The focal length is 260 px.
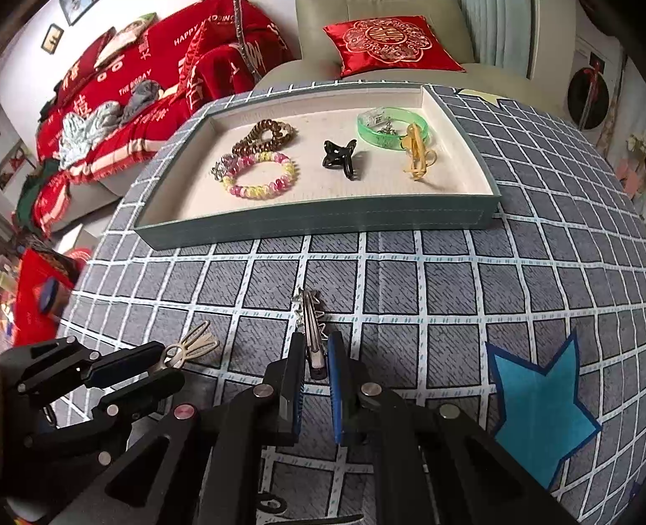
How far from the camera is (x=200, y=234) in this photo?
18.5 centimetres

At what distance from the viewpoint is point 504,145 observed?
8.72 inches

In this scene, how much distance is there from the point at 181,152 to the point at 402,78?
2.054 feet

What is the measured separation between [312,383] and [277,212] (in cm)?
10.7

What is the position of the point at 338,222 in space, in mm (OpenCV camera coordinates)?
(11, -27, 172)

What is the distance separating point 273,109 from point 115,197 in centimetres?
140.9

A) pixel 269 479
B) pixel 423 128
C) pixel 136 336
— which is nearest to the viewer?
pixel 269 479

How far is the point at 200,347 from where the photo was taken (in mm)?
135

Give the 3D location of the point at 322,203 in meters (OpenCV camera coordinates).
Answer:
(0.000, -0.036, 0.155)

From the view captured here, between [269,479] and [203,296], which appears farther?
[203,296]

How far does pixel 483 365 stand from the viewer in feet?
0.390

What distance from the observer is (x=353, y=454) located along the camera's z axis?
106 mm

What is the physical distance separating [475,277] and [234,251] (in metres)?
0.174

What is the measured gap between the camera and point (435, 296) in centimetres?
14.6

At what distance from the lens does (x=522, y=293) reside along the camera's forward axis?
0.134 metres

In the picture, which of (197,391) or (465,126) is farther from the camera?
(465,126)

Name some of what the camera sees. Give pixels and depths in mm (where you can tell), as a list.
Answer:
- brown coil tie (265, 137)
- tray (321, 221): 171 mm
- silver hair clip (309, 317): 141 mm
- yellow clip (419, 154): 185 mm
- beige clip (192, 346): 134 mm
- red cushion (388, 43)

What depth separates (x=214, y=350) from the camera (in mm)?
149
